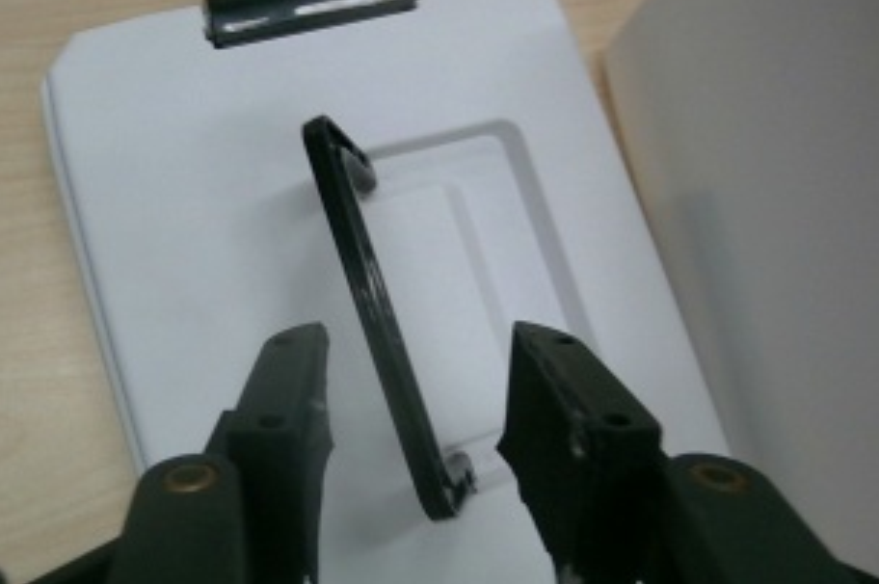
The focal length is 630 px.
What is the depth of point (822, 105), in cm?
15.2
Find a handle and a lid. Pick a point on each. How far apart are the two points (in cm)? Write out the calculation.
Handle: at (383, 322), depth ≈ 15.1 cm
Lid: at (180, 206), depth ≈ 18.4 cm
Offset in the image plane ≈ 6.8 cm
Depth offset = 18.4 − 15.1 = 3.3 cm
Total distance = √(offset in the image plane² + depth offset²) = √(6.8² + 3.3²) = 7.6 cm
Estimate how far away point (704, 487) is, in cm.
6.7
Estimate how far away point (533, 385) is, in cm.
9.2
